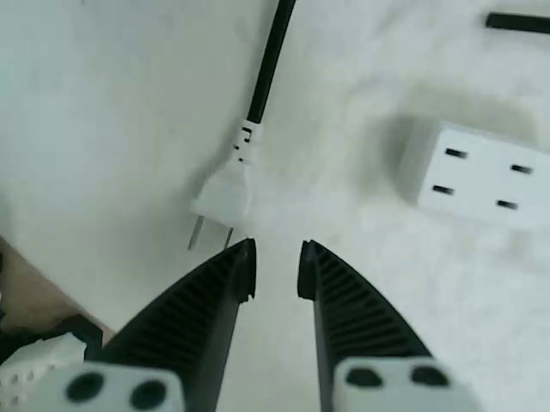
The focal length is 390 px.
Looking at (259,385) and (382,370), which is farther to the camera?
(259,385)

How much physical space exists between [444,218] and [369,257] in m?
0.032

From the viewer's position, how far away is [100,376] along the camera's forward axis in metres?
0.075

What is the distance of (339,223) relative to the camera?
0.156 metres

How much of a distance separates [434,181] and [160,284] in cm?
11.9

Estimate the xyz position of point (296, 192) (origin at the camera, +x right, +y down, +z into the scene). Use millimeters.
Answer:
(11, -3, 155)

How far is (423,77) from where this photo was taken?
14.0 cm

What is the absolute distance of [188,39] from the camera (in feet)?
0.475

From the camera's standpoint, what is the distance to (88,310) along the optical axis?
0.178m

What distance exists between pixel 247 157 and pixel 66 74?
0.077 metres

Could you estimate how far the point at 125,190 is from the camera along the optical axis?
0.529 ft

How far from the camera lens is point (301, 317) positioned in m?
0.168

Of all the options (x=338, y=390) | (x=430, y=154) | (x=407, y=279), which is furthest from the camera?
(x=407, y=279)

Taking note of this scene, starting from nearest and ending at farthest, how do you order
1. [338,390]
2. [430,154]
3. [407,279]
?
[338,390] < [430,154] < [407,279]

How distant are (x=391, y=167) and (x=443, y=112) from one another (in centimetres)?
2.7

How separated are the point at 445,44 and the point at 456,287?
0.093 metres

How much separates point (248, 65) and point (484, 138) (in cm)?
8.5

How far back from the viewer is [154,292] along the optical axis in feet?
0.566

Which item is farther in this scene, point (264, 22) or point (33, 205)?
point (33, 205)

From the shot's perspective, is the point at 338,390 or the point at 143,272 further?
the point at 143,272

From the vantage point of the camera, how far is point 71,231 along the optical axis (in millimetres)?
169

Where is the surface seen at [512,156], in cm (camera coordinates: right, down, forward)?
(8.0, -1.5, 13.0)

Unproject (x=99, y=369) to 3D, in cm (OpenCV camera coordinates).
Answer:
(-3.3, 3.3, 7.6)
